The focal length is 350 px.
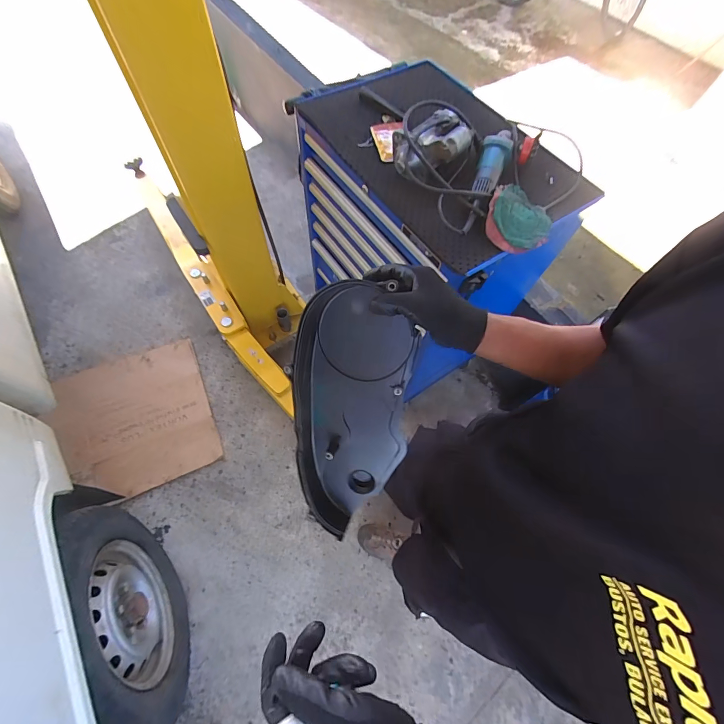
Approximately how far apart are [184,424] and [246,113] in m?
1.913

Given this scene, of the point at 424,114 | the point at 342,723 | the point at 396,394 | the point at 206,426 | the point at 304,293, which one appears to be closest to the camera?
the point at 342,723

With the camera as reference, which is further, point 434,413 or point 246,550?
point 434,413

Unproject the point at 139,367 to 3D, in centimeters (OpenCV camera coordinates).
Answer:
(-98.2, 2.4, 153.4)

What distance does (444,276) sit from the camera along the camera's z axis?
754 millimetres

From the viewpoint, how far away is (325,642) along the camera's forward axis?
3.860 ft

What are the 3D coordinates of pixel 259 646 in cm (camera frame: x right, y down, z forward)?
(-34.2, 95.2, 116.3)

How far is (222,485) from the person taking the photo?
1.376m

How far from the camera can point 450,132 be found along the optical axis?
769 millimetres

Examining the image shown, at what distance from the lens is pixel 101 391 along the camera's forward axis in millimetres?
1477

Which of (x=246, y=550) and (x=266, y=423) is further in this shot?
(x=266, y=423)

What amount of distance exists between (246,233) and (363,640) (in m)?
1.495

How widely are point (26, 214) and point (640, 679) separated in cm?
266.2

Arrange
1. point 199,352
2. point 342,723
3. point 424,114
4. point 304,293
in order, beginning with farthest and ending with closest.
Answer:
point 304,293
point 199,352
point 424,114
point 342,723

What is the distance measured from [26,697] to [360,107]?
1272mm

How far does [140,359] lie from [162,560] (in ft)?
2.744

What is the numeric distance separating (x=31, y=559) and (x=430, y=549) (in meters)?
0.706

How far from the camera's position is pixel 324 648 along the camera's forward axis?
1173mm

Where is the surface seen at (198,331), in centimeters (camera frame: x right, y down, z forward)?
(-78.7, -14.5, 167.3)

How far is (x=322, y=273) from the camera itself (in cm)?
136.6

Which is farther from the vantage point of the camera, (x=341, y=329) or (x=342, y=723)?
(x=341, y=329)

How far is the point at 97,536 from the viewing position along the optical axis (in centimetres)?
96.0

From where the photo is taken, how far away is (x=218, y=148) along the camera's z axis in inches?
39.69
